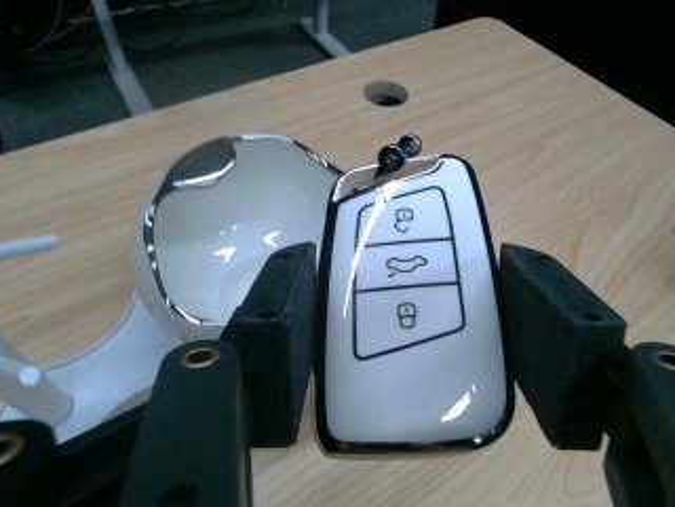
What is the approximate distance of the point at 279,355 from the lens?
0.07m

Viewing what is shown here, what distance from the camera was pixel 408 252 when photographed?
106mm

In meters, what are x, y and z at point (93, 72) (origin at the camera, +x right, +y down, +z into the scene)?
(-0.840, -0.624, 1.623)

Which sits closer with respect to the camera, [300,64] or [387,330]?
[387,330]

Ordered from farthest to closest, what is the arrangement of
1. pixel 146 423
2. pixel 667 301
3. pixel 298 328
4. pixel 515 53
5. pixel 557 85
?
pixel 515 53 → pixel 557 85 → pixel 667 301 → pixel 298 328 → pixel 146 423

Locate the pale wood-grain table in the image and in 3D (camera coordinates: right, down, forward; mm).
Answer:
(570, 136), at (247, -124, 469)

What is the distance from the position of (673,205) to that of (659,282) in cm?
10.4

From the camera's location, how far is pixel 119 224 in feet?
1.21

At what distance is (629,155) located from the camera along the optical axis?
45.5cm

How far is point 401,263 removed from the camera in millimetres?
104

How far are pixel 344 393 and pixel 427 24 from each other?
7.267 ft

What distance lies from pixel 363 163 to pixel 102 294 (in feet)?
0.79

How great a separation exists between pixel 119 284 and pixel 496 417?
1.025ft

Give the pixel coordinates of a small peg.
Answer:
(22,374)

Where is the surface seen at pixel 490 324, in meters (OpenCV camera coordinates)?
(0.031, 0.014, 0.092)

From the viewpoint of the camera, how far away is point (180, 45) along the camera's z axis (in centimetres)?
174.2

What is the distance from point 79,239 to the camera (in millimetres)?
357

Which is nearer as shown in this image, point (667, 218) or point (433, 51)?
point (667, 218)

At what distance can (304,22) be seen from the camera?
1.85m
